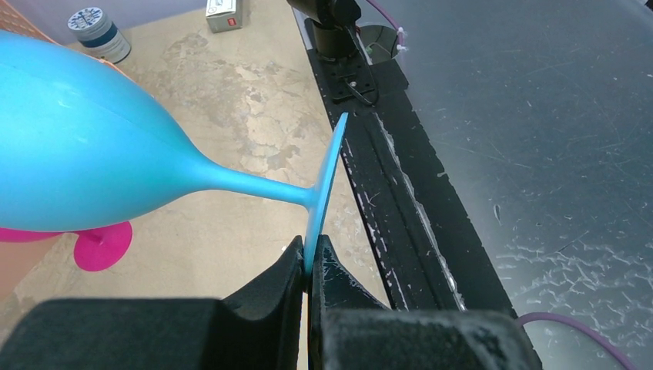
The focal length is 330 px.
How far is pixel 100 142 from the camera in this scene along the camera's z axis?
113 mm

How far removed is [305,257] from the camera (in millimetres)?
121

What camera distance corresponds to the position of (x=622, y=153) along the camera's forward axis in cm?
38.8

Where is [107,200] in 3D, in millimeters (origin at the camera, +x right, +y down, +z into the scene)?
(-84, 5, 123)

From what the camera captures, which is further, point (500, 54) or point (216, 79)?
point (216, 79)

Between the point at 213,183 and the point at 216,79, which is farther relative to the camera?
the point at 216,79

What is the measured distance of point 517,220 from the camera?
364mm

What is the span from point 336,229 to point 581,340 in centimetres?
25.8

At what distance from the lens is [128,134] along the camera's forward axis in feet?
0.387

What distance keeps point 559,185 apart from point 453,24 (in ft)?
1.007

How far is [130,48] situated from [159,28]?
0.068 meters

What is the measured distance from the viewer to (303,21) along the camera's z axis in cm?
58.2

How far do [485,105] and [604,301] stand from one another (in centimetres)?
25.9

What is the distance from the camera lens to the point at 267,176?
0.437m

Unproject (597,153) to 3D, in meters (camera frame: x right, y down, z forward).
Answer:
(0.318, -0.042, 0.391)

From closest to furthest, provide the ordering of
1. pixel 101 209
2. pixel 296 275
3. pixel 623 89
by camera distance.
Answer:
pixel 296 275 → pixel 101 209 → pixel 623 89

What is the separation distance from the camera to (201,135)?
1.589 ft
